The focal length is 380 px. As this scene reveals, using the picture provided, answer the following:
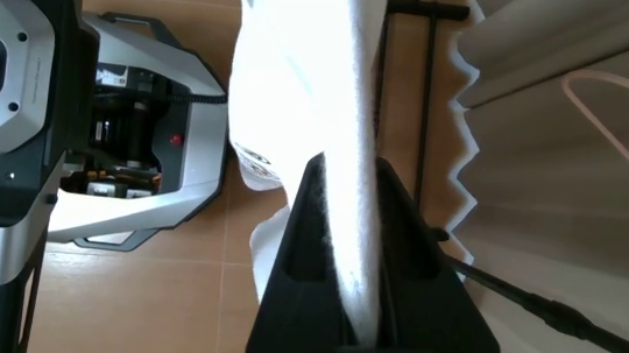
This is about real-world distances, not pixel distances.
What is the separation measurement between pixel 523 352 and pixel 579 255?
297 mm

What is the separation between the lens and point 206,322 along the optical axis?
1.190 metres

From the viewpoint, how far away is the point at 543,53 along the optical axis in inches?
36.14

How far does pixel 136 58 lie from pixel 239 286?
2.376 ft

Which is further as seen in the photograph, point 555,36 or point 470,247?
point 470,247

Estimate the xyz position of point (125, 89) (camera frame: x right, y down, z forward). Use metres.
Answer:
(-0.482, -0.223, 0.959)

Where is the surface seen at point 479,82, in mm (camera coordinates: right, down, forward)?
(520, -298, 1181)

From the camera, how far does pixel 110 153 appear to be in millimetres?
966

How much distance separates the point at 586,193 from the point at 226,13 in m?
1.096

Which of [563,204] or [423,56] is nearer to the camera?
[563,204]

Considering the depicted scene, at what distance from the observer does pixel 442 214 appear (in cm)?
126.2

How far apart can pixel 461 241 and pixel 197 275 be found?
2.829ft

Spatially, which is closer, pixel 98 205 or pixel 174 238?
pixel 98 205

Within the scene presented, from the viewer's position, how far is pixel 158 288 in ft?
3.858

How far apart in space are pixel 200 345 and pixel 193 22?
3.346ft

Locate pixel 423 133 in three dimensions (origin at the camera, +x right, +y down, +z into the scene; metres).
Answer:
(0.361, -0.144, 1.249)

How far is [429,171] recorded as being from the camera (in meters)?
1.258

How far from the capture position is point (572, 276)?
0.746 metres

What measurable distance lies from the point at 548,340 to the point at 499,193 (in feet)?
1.394

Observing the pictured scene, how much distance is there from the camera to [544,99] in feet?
2.816

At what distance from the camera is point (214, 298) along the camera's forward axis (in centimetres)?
119.4
